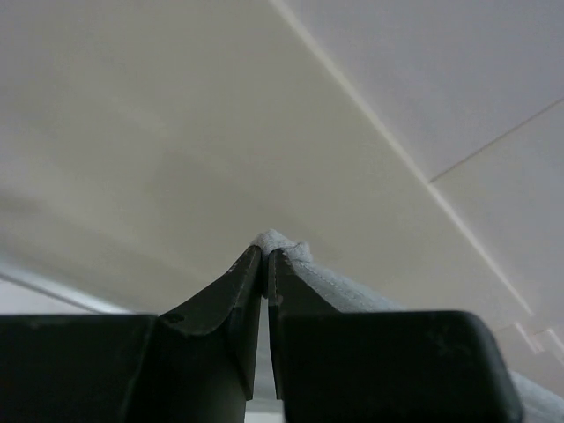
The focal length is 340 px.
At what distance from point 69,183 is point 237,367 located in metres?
0.447

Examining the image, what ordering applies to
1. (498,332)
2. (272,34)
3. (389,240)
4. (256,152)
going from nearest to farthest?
1. (272,34)
2. (256,152)
3. (389,240)
4. (498,332)

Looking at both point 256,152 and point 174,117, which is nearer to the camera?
point 174,117

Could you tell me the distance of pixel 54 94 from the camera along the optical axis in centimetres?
35.6

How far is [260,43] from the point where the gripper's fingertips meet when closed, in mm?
268

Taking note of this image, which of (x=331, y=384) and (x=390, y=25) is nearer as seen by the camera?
(x=331, y=384)

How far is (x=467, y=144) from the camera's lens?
460 mm

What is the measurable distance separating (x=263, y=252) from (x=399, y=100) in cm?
34.5

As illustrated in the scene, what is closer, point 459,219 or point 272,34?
point 272,34

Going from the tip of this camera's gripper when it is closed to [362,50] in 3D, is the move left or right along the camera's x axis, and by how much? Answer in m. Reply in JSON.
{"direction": "right", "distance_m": 0.098}

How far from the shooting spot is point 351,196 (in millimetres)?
482

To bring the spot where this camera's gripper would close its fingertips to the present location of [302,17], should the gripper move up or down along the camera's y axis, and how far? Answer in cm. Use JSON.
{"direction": "up", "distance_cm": 21.2}

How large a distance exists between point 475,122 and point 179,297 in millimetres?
534

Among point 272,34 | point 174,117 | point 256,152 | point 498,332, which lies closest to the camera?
point 272,34

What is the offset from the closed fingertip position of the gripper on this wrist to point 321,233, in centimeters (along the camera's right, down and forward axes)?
(7.5, 1.0, 37.8)

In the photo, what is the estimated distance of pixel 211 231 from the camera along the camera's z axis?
0.507 meters

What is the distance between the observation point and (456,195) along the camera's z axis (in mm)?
517

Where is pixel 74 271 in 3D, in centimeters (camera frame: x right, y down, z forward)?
(-32.4, 8.9, 54.9)

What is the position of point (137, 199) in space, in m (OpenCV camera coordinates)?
(-0.184, -0.022, 0.457)

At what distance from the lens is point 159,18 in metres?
0.317

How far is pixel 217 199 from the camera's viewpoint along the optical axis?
0.466 metres

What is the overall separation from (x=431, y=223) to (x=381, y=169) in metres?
0.146

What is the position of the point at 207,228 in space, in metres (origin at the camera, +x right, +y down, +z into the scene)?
(-0.099, 0.018, 0.502)

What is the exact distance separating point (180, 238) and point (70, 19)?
29.7 centimetres

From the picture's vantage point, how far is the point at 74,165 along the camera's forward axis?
16.36 inches

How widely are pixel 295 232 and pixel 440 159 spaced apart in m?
0.228

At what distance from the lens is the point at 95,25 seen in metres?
0.316
